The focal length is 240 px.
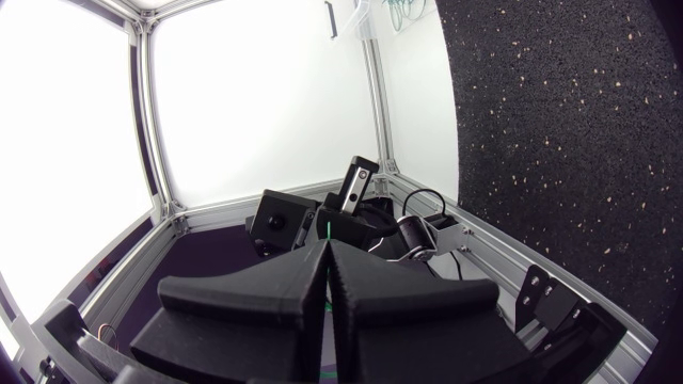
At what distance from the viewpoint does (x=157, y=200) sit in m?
0.650

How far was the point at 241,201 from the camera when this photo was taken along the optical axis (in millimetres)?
721

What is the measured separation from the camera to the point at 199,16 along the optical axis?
578 mm

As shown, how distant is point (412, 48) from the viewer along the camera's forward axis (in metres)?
0.496

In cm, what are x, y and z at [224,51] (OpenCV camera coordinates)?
(-33.6, -40.3, 63.3)

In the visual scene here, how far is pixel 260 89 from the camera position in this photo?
0.685 m

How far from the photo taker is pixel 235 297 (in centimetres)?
3.7

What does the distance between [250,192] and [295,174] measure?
0.159 m

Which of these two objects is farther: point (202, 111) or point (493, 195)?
point (202, 111)

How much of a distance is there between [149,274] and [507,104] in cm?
84.5

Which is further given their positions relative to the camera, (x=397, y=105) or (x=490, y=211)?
(x=397, y=105)

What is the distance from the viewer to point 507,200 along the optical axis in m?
0.308

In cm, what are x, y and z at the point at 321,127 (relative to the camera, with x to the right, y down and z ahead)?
(-3.1, -16.4, 74.8)

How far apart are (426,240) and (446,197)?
0.529 ft

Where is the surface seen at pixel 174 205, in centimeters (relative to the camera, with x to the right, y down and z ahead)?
(-52.4, 8.5, 68.7)

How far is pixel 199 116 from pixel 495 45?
778mm

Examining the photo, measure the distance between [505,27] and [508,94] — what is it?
10.0 centimetres

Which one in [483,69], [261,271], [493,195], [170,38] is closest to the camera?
[261,271]

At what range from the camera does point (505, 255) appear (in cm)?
29.6

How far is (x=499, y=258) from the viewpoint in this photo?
0.309 meters

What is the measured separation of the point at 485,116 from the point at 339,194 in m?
0.293

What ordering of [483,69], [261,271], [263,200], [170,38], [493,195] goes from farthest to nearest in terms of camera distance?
[170,38] > [493,195] > [483,69] > [263,200] > [261,271]
